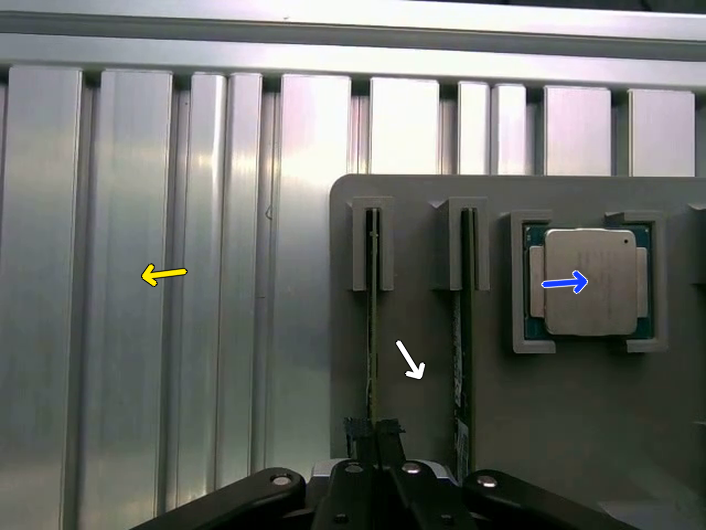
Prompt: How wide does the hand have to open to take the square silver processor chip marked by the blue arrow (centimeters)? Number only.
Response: 3.8

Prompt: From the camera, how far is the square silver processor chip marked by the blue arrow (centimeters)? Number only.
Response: 17.2

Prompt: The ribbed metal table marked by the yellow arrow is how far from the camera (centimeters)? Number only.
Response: 18.8

